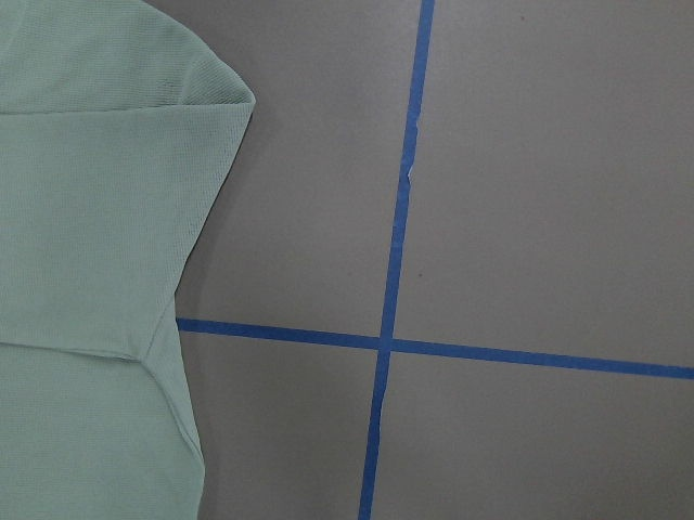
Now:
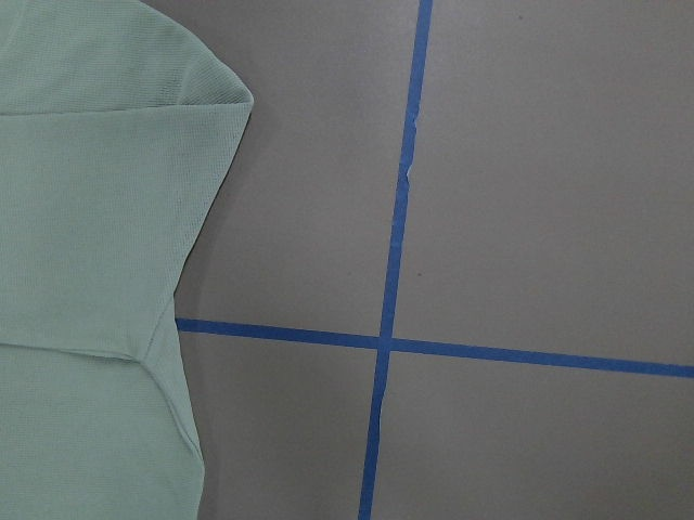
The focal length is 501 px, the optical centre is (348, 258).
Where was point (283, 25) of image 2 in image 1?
[285, 25]
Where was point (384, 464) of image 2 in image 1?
[384, 464]
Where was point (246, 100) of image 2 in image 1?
[248, 100]
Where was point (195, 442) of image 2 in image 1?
[196, 442]
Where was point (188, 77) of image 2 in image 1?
[189, 77]
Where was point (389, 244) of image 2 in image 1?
[390, 244]
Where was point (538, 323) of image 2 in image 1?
[538, 324]
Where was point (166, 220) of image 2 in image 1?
[167, 220]
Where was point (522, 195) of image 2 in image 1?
[523, 196]
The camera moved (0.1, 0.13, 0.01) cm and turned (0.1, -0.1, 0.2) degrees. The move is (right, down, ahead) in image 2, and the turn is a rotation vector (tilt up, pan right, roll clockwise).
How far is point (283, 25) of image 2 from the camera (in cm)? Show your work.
In image 1: (285, 25)
Lens distortion: small
Without the rotation = (285, 25) rotated by (-0.1, 0.1, -0.2) degrees = (285, 26)
Disparity in x = 285 - 283 = 2 px, too small to triangulate
Depth by eye ≈ 38.0 cm
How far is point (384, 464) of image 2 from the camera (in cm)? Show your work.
In image 1: (384, 464)
Lens distortion: small
Without the rotation = (384, 464) rotated by (-0.1, 0.1, -0.2) degrees = (386, 465)
Disparity in x = 386 - 384 = 2 px, too small to triangulate
Depth by eye ≈ 39.5 cm
